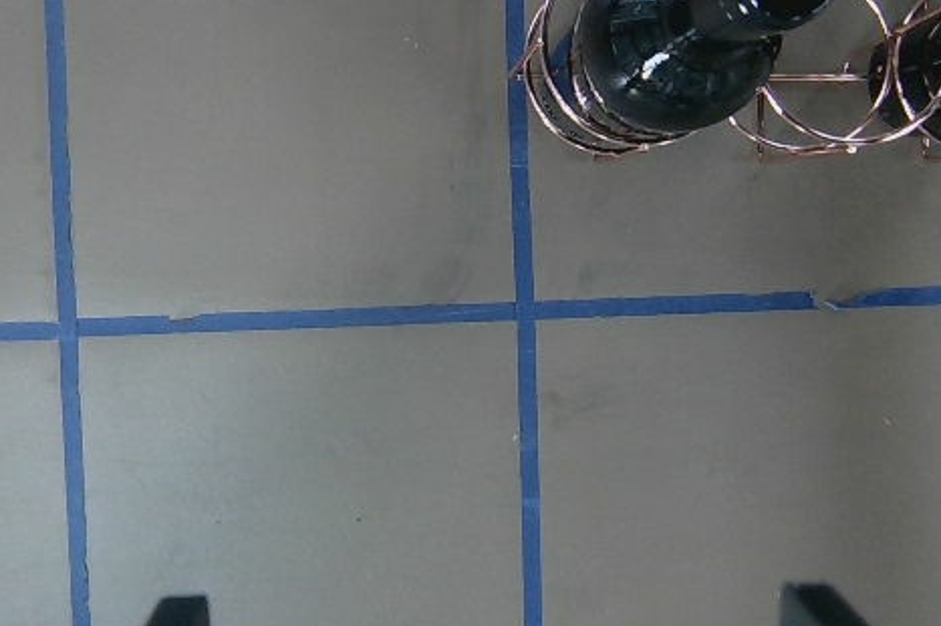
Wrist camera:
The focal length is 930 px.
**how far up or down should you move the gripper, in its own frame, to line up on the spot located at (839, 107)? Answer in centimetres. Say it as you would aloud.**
up eleven centimetres

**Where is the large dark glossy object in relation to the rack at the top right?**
The dark glossy object is resting in the rack.

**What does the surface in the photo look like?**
It is a plain grey surface marked with a grid of blue tape.

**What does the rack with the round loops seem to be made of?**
Shiny copper-coloured metal wire

